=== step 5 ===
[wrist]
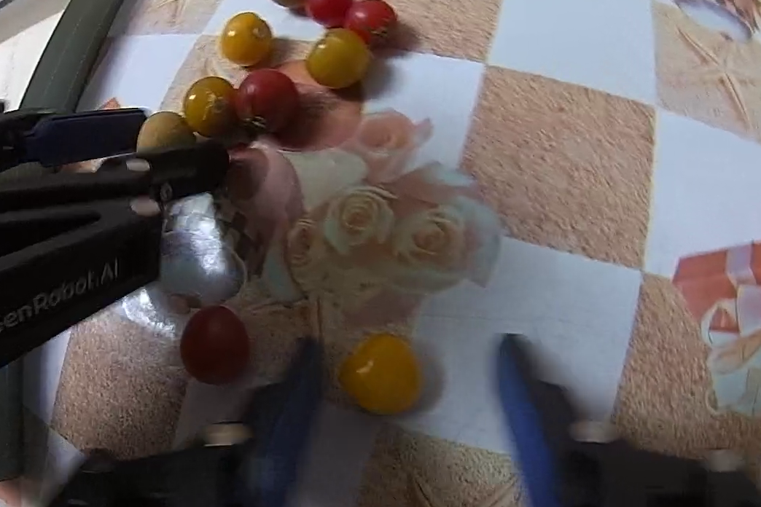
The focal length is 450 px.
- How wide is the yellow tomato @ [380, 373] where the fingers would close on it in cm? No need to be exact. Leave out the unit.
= 2
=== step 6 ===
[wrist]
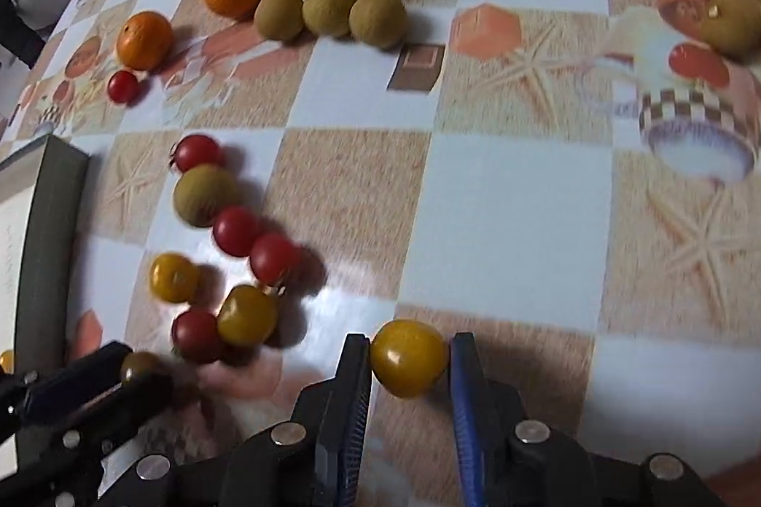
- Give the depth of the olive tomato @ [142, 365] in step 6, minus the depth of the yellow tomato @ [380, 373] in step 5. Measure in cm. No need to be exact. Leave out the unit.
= 4
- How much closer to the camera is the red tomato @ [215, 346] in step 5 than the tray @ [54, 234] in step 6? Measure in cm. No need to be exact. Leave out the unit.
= 8
